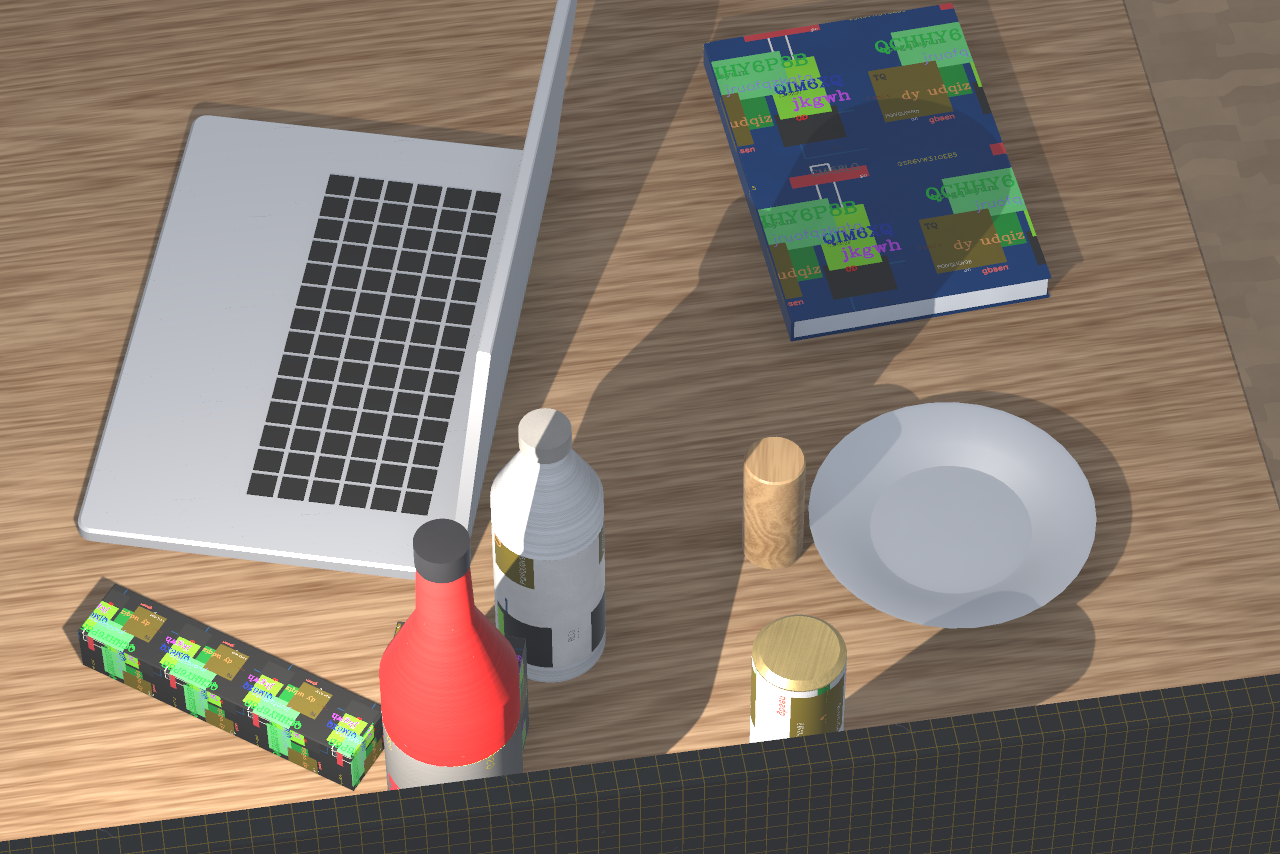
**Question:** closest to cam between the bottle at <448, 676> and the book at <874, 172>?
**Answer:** The bottle

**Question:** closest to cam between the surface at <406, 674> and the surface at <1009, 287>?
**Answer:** The surface at <406, 674>

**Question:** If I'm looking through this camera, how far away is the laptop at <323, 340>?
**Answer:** 2.96 m

